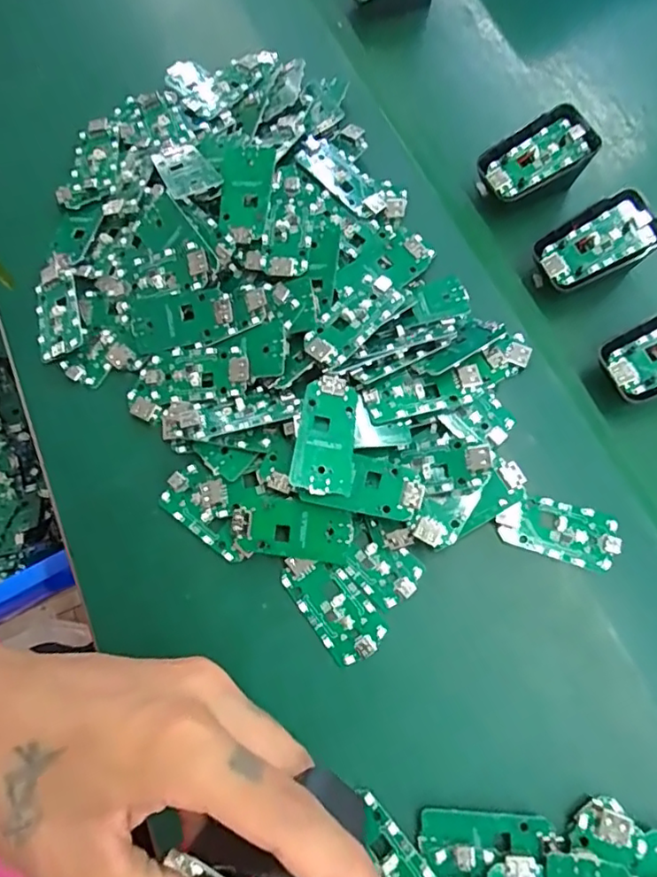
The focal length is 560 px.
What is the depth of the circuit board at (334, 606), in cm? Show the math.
Opposite edges: (293, 559), (363, 660)
Actual size ≈ 6.4 cm
Apparent size = √((363 - 293)² + (660 - 559)²) = 123 px
Distance from the camera = focal length · actual size / apparent size = 560 · 6.4 / 123 = 29.1 cm
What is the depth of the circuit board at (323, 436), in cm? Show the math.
Opposite edges: (326, 376), (320, 496)
Actual size ≈ 6.4 cm
Apparent size = √((326 - 320)² + (496 - 376)²) = 120 px
Distance from the camera = focal length · actual size / apparent size = 560 · 6.4 / 120 = 29.9 cm
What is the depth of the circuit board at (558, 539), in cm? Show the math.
Opposite edges: (497, 515), (621, 553)
Actual size ≈ 7.0 cm
Apparent size = √((621 - 497)² + (553 - 515)²) = 130 px
Distance from the camera = focal length · actual size / apparent size = 560 · 7.0 / 130 = 30.2 cm
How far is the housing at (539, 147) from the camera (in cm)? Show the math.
Opposite edges: (482, 196), (592, 127)
Actual size ≈ 8.7 cm
Apparent size = √((592 - 482)² + (196 - 127)²) = 130 px
Distance from the camera = focal length · actual size / apparent size = 560 · 8.7 / 130 = 37.5 cm
